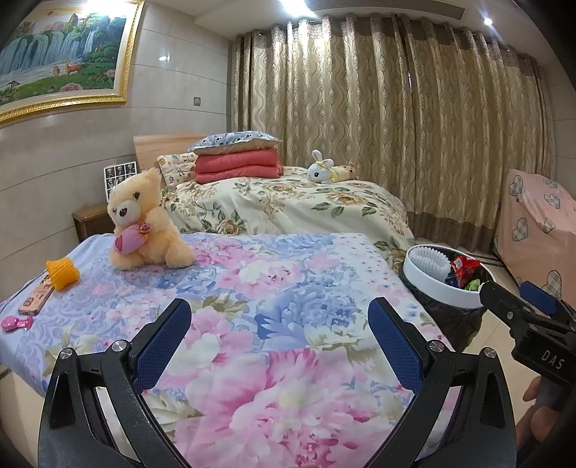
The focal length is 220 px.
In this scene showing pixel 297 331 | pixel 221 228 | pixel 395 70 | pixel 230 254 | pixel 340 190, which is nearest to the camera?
pixel 297 331

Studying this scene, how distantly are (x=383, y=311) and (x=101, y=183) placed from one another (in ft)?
5.516

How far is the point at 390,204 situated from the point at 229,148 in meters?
1.000

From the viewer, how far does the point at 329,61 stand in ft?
5.013

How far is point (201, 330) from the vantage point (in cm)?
25.3

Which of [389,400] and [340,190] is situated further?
[340,190]

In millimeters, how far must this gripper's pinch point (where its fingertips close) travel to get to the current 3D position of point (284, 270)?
273

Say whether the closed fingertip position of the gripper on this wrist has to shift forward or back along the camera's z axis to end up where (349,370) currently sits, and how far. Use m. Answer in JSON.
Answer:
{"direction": "forward", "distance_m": 0.061}

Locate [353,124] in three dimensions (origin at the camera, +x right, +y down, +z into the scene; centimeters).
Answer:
(65.8, -97.5, 167.3)

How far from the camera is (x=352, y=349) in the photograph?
212mm

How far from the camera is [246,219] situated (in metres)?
1.048

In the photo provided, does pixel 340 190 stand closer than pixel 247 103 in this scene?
Yes

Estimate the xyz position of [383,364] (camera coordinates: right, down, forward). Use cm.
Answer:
(11.5, 13.9, 19.3)

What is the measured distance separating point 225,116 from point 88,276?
2328 mm

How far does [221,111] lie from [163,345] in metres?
2.544

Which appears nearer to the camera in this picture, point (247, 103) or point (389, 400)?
point (389, 400)

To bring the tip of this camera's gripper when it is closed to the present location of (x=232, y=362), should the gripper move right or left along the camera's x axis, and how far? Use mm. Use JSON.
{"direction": "left", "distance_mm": 48}

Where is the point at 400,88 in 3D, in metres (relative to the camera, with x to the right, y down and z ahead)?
(1.046, -1.263, 1.366)

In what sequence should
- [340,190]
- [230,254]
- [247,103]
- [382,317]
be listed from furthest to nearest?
[247,103] → [340,190] → [230,254] → [382,317]

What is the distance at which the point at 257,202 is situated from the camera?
1.026 meters

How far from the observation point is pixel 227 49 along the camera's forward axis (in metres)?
1.870

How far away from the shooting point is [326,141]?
183.9cm

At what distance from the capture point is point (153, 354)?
6.9 cm

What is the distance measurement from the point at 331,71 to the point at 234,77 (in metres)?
1.094

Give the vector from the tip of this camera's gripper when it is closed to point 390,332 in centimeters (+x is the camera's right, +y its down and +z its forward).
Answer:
(5.0, 0.7, -4.8)

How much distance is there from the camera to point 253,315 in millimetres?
285

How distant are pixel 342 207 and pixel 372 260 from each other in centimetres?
47.1
